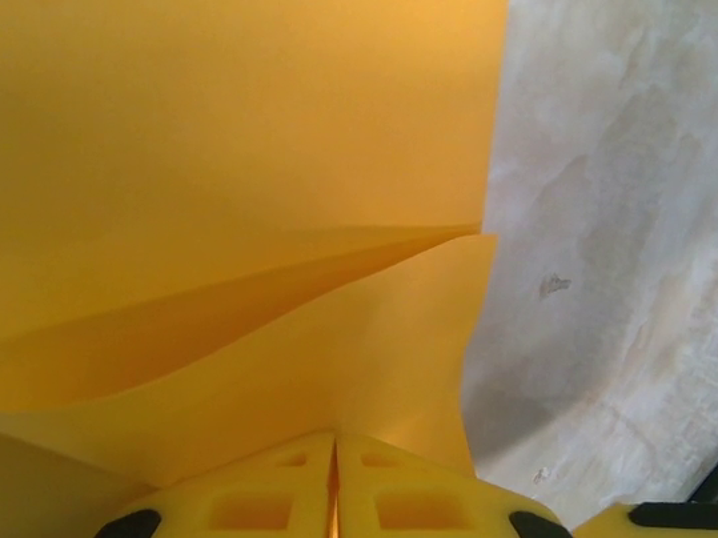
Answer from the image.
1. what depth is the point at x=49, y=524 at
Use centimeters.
6.3 cm
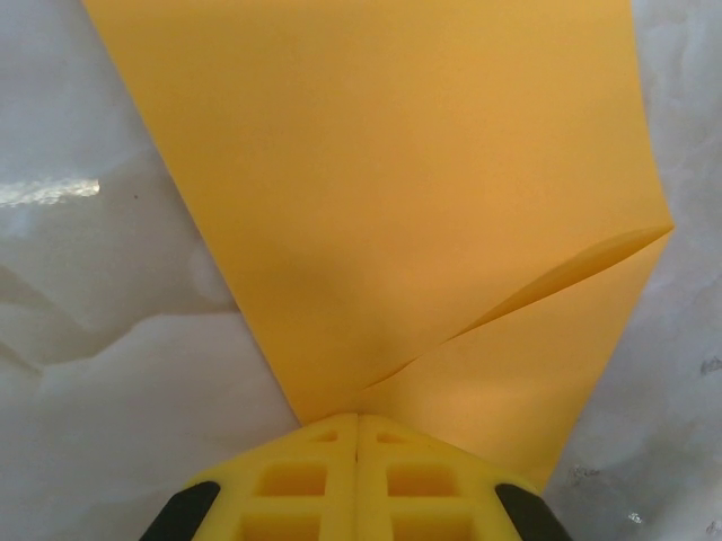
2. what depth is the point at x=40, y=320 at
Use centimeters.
6.8 cm
